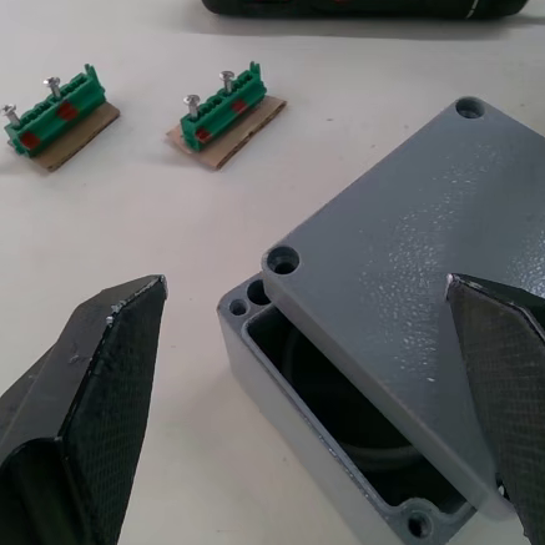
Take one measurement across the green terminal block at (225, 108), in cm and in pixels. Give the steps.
Real size ≈ 1.4 cm
Edge pixels: (214, 95), (235, 120)
Size in pixels = √((235 - 214)² + (120 - 95)²) = 33 px
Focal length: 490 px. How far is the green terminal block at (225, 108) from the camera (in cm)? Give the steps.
Depth = focal length · real size / size in pixels = 490 · 1.4 / 33 = 20.8 cm
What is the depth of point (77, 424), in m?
0.060
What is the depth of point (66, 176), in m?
0.208
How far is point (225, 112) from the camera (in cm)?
21.0
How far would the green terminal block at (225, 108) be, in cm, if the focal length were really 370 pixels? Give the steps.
Depth = focal length · real size / size in pixels = 370 · 1.4 / 33 = 15.7 cm
